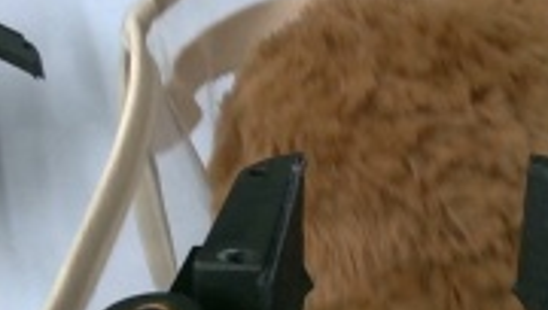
> i need the depth for the spot at pixel (22, 268)
Report lengths in cm.
39.4
> i need the depth for the spot at pixel (44, 275)
Report lengths in cm.
38.9
> i need the depth for the spot at pixel (321, 92)
Report lengths in cm.
19.1
> i need the depth for the spot at pixel (263, 126)
Report lengths in cm.
19.8
> i need the depth for the spot at pixel (126, 293)
Report lengths in cm.
37.0
> i need the depth for the spot at pixel (470, 238)
Report lengths in cm.
16.8
> I'd like the distance from the camera to the spot at pixel (427, 62). Report lengths in cm.
19.0
